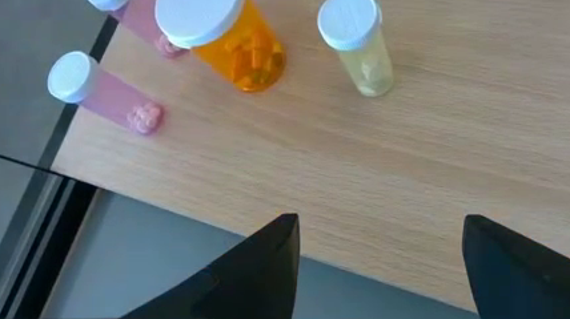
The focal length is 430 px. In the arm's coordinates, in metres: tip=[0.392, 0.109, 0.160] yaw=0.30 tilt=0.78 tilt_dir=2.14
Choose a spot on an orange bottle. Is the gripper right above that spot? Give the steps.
Orange bottle: pixel (213, 12)
Going straight down, the gripper lands at: (422, 280)
Gap right in the image ≈ -0.079 m
Gap up in the image ≈ 0.112 m
Image right, in the arm's axes = (cos(yaw), sin(yaw)) = (cos(0.30), sin(0.30)) = (0.955, 0.296)
Image up, in the arm's axes = (-sin(yaw), cos(yaw)) = (-0.296, 0.955)
Move = gap right · image right + gap up · image up = -0.079 · (0.955, 0.296) + 0.112 · (-0.296, 0.955) = (-0.109, 0.084) m
Goal = tip + move = (0.392, 0.109) + (-0.109, 0.084) = (0.283, 0.193) m
Distance to move = √((-0.109)² + 0.084²) = 0.138 m
Lined up (within 0.02 m)? 0.138 ≥ 0.02, so no
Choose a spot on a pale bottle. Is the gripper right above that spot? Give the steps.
Pale bottle: pixel (353, 27)
Going straight down, the gripper lands at: (422, 280)
Gap right in the image ≈ -0.015 m
Gap up in the image ≈ 0.095 m
Image right, in the arm's axes = (cos(yaw), sin(yaw)) = (cos(0.30), sin(0.30)) = (0.955, 0.296)
Image up, in the arm's axes = (-sin(yaw), cos(yaw)) = (-0.296, 0.955)
Move = gap right · image right + gap up · image up = -0.015 · (0.955, 0.296) + 0.095 · (-0.296, 0.955) = (-0.042, 0.086) m
Goal = tip + move = (0.392, 0.109) + (-0.042, 0.086) = (0.350, 0.195) m
Distance to move = √((-0.042)² + 0.086²) = 0.096 m
Lined up (within 0.02 m)? 0.096 ≥ 0.02, so no
